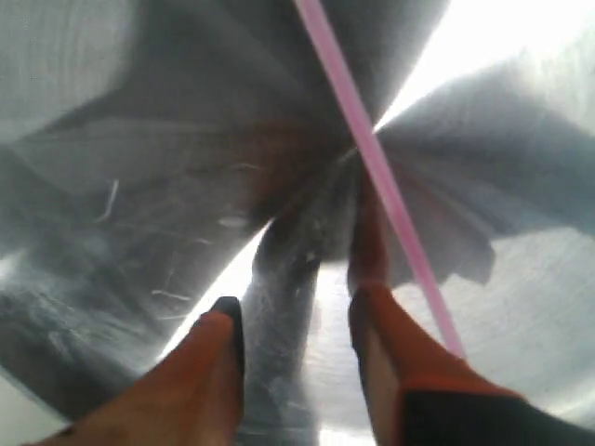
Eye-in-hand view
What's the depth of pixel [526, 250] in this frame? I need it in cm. 12.0 cm.
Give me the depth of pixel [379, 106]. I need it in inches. 4.3 in.
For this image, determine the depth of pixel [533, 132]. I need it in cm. 10.7 cm.
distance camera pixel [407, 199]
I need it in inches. 4.6 in.
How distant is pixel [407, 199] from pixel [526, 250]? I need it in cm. 3.4 cm.
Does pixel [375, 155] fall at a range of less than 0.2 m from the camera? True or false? True.
